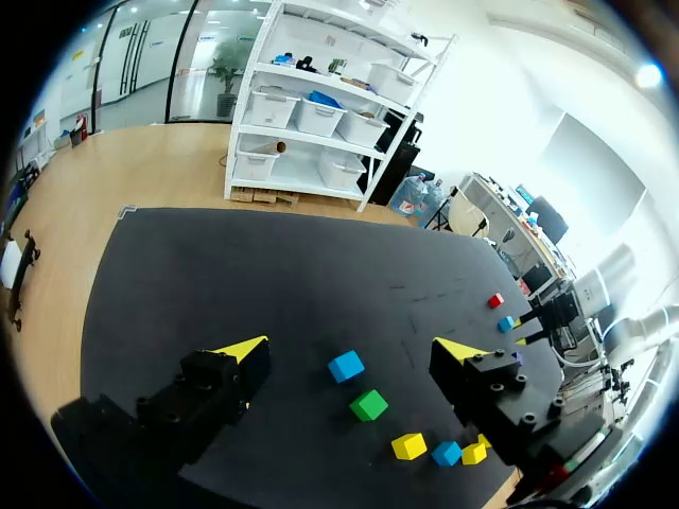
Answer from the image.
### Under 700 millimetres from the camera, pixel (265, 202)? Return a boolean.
false

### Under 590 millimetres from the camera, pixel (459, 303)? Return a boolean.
true

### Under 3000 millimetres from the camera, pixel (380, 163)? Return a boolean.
true

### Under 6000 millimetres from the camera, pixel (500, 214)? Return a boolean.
true

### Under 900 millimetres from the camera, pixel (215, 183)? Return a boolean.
false

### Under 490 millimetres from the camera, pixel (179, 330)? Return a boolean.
true

